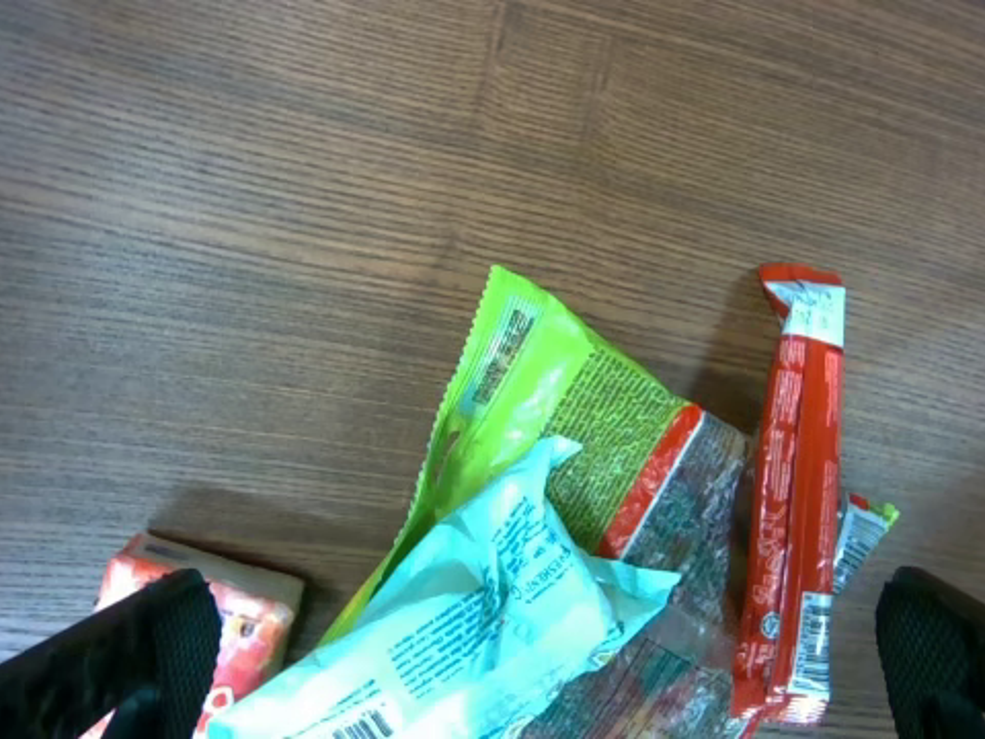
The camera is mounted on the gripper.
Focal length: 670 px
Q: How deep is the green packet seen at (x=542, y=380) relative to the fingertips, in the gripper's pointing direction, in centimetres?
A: 11.7 cm
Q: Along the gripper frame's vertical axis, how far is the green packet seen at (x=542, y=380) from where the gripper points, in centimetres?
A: down: 2.3 cm
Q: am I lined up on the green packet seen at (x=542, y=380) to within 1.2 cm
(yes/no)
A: no
